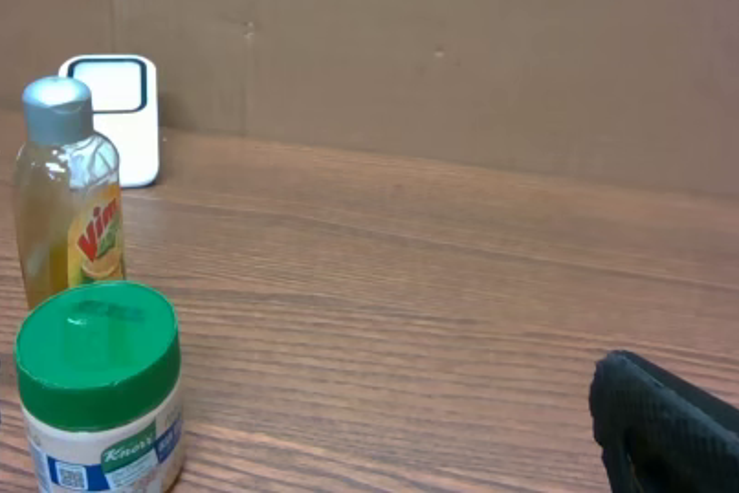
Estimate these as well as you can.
Operator: how wide the ribbed green screw lid at (99, 334) is?
A. 62 millimetres
B. 42 millimetres
Robot: A. 62 millimetres
Operator: please estimate depth for the ribbed green screw lid at (99, 334)
A. 246 millimetres
B. 471 millimetres
Robot: A. 246 millimetres
